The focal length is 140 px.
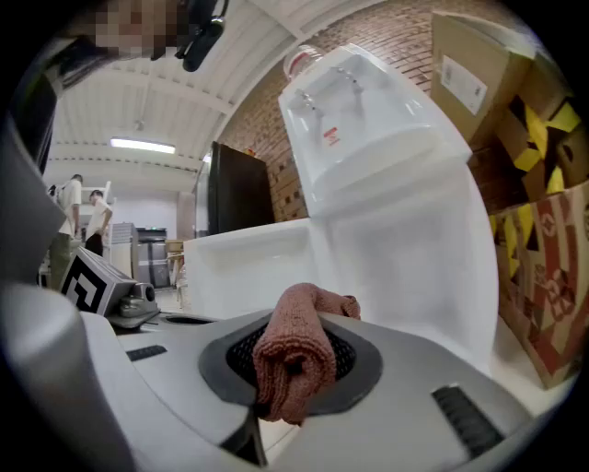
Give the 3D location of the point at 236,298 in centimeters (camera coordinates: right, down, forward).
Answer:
(-12.7, 13.5, 27.3)

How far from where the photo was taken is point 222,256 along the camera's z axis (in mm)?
286

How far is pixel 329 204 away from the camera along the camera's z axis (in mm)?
245

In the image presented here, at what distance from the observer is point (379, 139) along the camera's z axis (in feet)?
0.501

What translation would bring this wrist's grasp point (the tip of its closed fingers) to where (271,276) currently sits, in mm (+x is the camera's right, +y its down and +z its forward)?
(-42, 33, 183)

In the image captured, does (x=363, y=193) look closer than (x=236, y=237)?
Yes

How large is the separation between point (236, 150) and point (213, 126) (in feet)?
7.629

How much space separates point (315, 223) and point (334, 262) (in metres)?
0.086

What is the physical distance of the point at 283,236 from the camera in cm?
29.5

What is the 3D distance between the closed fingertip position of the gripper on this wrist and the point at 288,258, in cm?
19.2

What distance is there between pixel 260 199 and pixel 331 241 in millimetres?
699

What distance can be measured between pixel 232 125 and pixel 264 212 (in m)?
1.875

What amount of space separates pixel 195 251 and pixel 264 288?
0.165 m

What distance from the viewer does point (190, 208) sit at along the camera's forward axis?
303.8 centimetres

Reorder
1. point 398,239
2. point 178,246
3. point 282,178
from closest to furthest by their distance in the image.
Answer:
point 398,239 < point 282,178 < point 178,246

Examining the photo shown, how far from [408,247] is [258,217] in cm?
73.3

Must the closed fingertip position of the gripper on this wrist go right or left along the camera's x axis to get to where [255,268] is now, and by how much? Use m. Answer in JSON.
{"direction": "left", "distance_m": 0.078}

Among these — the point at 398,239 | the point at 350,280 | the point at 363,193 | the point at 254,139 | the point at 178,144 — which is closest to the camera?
the point at 363,193

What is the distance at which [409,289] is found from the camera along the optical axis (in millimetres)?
293

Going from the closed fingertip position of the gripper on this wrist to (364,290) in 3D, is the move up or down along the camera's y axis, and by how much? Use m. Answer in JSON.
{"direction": "down", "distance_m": 0.075}

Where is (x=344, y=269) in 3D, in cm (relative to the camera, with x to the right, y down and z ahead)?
(10.0, 6.8, 26.5)

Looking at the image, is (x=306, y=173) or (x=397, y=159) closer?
(x=397, y=159)

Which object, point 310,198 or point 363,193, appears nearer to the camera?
point 363,193

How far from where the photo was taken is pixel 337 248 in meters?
0.273

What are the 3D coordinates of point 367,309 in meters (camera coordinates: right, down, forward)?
(0.181, 0.182, 0.299)

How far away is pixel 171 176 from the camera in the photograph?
271.0 centimetres

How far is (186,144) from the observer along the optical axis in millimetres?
2191
